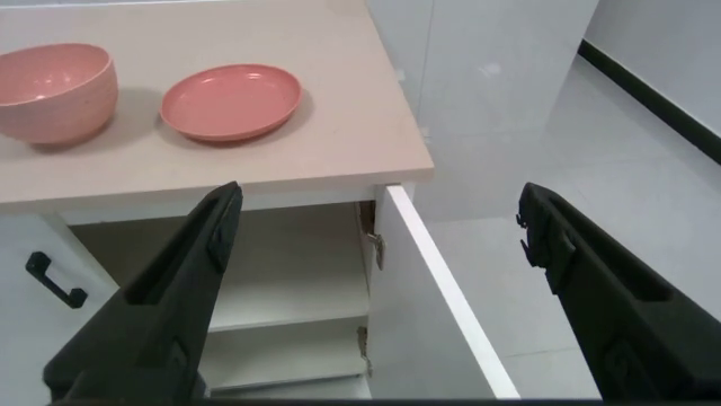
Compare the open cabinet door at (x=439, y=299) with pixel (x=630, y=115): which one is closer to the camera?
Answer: The open cabinet door at (x=439, y=299).
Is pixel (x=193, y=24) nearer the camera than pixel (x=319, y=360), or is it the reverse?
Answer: Pixel (x=193, y=24).
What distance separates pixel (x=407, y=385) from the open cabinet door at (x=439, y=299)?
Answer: Roughly 0.212 metres.
